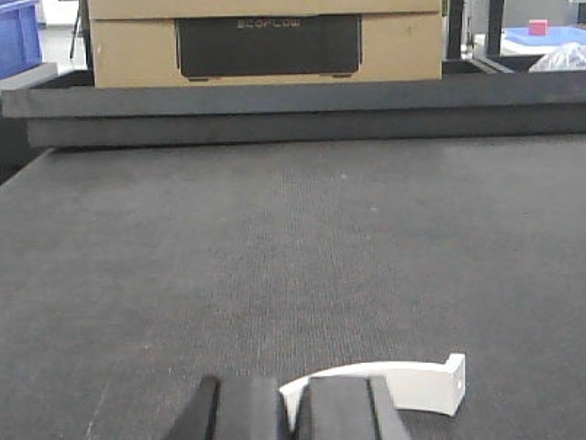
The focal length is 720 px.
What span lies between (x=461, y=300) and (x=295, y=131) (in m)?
0.478

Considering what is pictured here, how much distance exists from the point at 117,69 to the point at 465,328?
2.060 feet

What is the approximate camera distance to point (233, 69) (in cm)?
93.5

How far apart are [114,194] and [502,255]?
16.04 inches

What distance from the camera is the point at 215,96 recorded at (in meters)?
0.915

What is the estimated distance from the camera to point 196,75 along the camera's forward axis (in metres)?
0.934

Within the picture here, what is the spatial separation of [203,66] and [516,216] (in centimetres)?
46.0

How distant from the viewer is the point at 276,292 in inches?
20.80

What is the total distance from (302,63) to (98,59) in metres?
0.277

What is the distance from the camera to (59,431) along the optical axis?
378mm

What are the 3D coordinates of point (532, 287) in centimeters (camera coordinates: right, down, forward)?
(17.4, 4.9, 52.8)

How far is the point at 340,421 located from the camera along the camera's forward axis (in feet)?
0.311

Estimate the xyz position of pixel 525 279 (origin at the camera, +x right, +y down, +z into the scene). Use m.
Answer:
(0.174, 0.044, 0.541)

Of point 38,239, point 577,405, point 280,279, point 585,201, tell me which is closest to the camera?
point 577,405

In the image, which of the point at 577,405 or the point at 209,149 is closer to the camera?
the point at 577,405

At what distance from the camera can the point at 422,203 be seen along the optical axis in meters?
0.705

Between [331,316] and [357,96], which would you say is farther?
[357,96]

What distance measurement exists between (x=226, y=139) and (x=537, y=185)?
15.52 inches

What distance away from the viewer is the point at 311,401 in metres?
0.099

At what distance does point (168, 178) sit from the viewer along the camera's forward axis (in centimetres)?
81.2

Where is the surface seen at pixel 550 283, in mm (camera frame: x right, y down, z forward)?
(189, 47, 535)

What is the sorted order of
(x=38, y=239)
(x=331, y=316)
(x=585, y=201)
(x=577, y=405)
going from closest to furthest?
(x=577, y=405), (x=331, y=316), (x=38, y=239), (x=585, y=201)

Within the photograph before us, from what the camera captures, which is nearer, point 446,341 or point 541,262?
point 446,341
